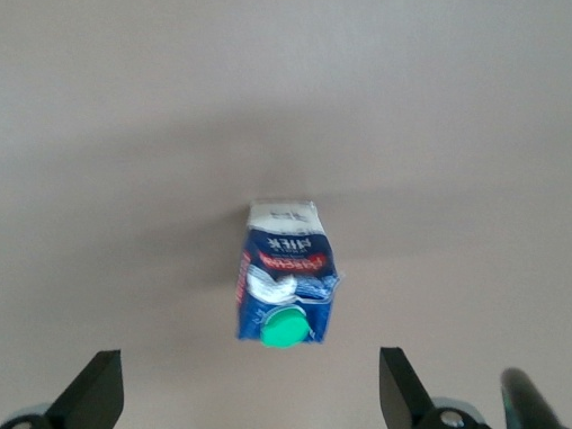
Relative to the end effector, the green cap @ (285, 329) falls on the right.
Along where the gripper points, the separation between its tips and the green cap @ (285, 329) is 0.146 metres.
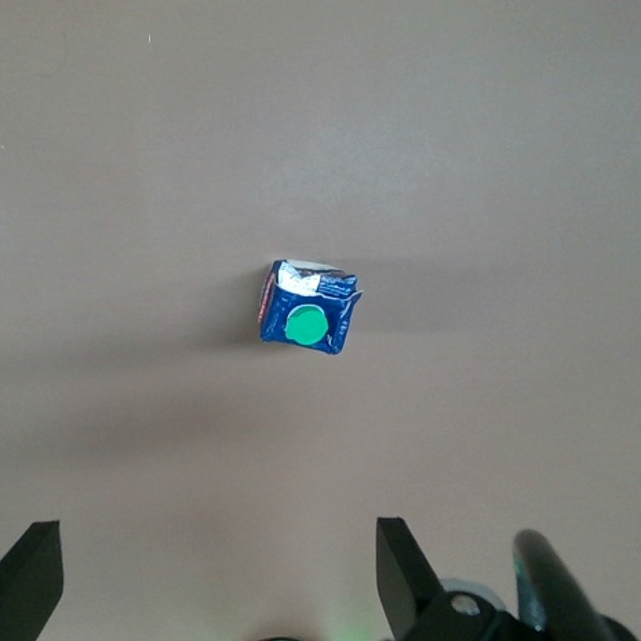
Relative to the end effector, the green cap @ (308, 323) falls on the right.
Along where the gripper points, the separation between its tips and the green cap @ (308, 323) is 0.267 metres.
